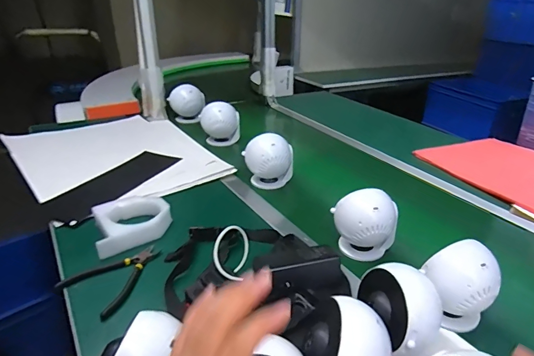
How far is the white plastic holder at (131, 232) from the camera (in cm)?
69.6
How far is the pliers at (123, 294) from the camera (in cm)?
58.1
